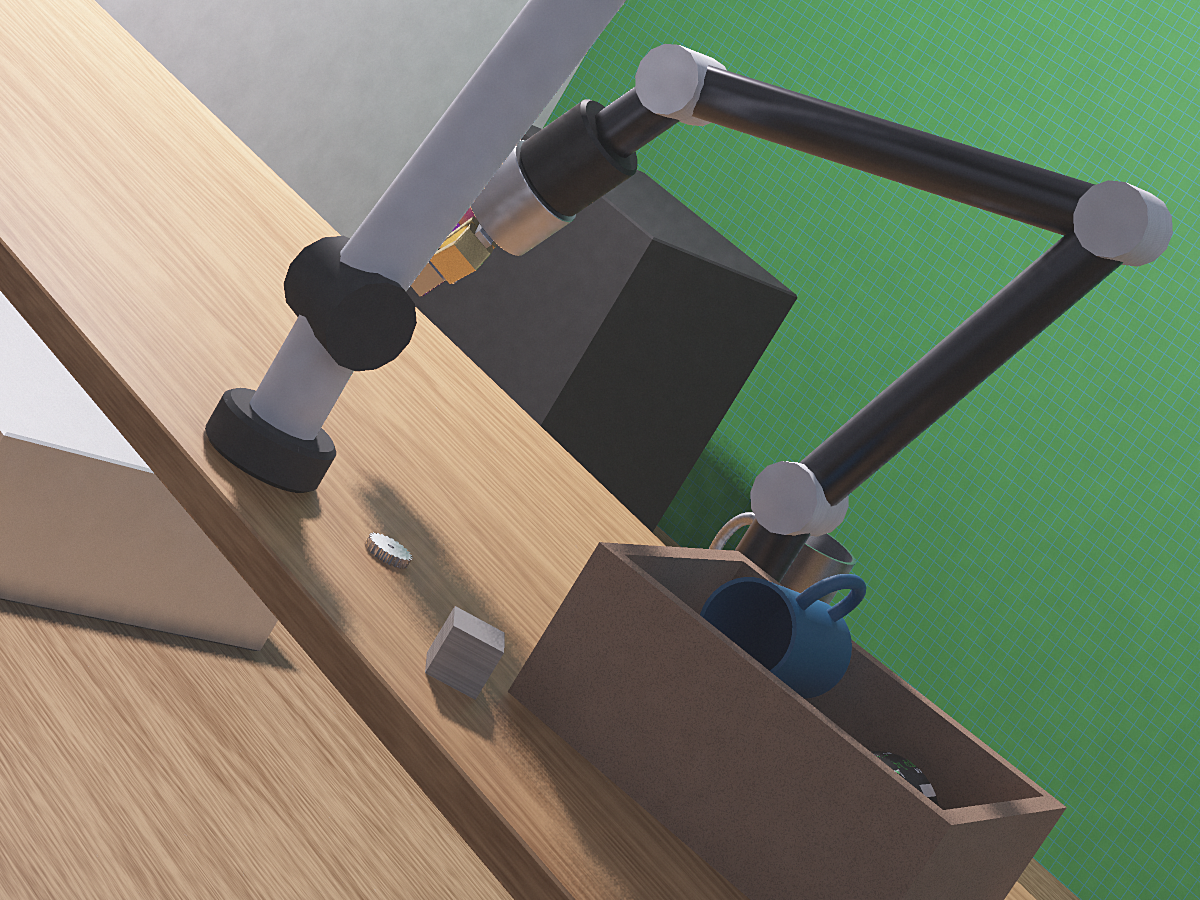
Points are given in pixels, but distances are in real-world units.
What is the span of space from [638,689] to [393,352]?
32.2 cm

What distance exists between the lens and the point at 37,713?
3382 mm

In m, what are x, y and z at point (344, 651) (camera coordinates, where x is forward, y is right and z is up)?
(1.713, -0.162, -0.128)

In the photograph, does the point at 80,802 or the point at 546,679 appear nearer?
the point at 546,679

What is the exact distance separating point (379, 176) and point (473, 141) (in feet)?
13.489

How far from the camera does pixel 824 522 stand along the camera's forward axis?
1.969m

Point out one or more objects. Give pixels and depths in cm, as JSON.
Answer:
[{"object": "block", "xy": [465, 653], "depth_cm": 173.1}, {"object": "mug", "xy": [769, 628], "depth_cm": 185.4}]

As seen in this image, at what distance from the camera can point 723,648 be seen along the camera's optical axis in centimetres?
170.9

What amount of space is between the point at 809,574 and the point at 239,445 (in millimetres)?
471

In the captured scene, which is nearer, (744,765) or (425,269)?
(744,765)

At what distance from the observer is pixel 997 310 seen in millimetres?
1893

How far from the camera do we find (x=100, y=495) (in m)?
3.623

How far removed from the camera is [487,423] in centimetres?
236.5

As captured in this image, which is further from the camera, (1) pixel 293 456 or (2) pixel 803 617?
(1) pixel 293 456

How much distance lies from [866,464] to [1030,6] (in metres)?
3.659

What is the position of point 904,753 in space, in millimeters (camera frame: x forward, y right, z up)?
(1845, 208, -207)

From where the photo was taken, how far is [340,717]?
3.901m

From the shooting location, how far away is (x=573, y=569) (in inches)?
83.24
